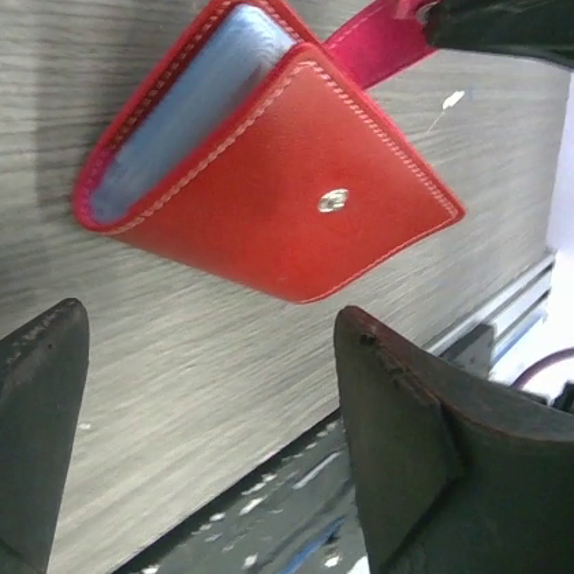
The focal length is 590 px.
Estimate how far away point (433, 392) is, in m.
0.089
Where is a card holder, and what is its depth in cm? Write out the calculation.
Position in the image: (276, 197)
Edge pixels: (175, 259), (359, 85)
Span in pixels = √((359 − 175)² + (259 − 85)²) = 253 px
Real span ≈ 6.7 cm
Distance = focal length × real span / span in pixels = 590 × 6.7 / 253 = 15.6 cm
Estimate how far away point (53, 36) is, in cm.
14.6
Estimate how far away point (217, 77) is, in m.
0.143
